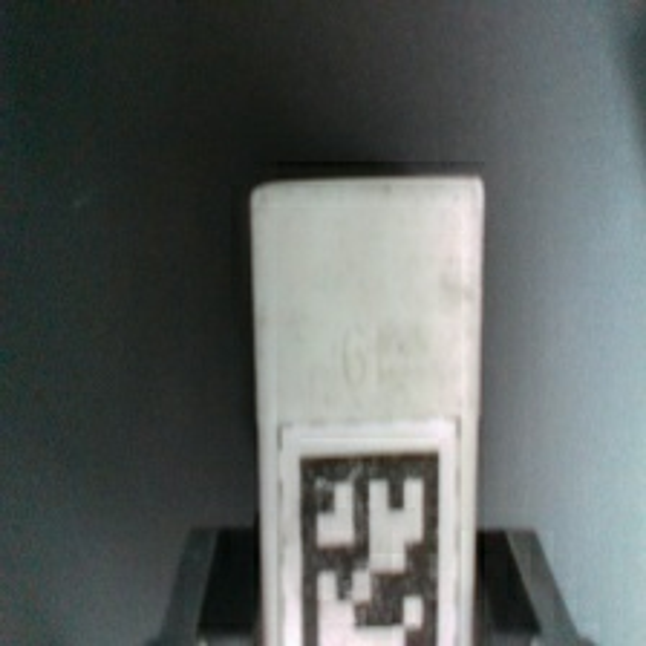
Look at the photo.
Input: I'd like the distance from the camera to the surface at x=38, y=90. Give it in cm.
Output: Close to 8.7 centimeters.
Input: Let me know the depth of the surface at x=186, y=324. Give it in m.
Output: The depth is 0.091 meters.
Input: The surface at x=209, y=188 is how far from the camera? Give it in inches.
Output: Roughly 3.5 inches.
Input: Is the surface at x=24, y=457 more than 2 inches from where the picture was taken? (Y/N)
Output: Y
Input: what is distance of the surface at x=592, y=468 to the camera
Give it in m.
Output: Estimated at 0.096 meters.
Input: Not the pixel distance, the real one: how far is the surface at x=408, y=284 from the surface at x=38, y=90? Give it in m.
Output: Estimated: 0.074 meters.
